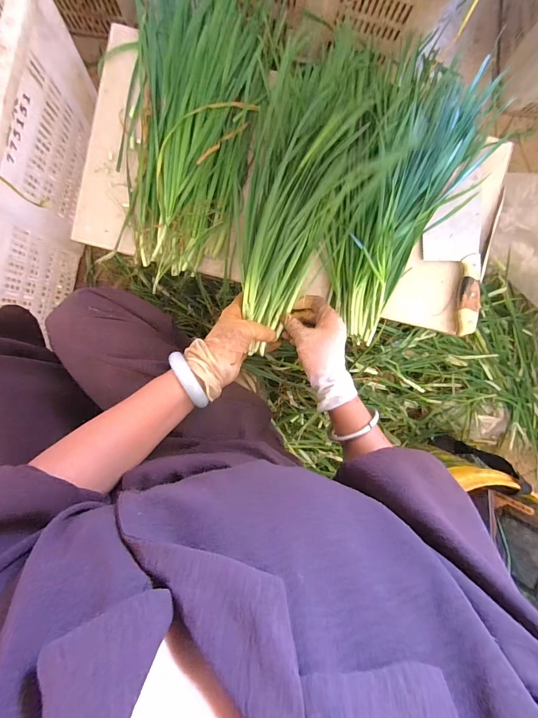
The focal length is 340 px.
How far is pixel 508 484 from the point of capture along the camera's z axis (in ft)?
1.955

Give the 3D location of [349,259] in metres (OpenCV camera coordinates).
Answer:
(0.121, -0.150, 0.516)

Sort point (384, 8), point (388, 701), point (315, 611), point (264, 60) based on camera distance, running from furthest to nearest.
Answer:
point (384, 8), point (264, 60), point (315, 611), point (388, 701)

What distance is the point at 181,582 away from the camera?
175 millimetres

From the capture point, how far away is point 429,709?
0.469 ft

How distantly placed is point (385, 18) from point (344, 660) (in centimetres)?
86.2

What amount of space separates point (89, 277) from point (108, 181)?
315mm

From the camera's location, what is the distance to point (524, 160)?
86.7 centimetres

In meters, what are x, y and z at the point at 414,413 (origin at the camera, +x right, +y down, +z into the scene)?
(0.348, 0.130, 0.821)

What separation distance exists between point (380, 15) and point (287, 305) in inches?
22.17

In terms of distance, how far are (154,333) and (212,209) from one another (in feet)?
0.702

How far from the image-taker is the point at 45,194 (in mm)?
570

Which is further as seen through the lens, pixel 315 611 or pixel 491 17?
pixel 491 17

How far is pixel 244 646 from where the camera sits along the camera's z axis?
0.507ft

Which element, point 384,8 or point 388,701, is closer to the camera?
point 388,701

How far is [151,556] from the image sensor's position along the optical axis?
187 millimetres

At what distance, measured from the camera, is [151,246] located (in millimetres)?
509

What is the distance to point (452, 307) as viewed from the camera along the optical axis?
1.853 ft

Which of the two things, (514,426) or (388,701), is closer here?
(388,701)

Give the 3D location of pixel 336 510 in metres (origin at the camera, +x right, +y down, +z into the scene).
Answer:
(0.047, 0.107, 0.241)

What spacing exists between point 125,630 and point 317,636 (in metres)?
0.089

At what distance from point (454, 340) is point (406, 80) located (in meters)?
0.516

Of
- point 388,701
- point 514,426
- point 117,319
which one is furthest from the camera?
point 514,426
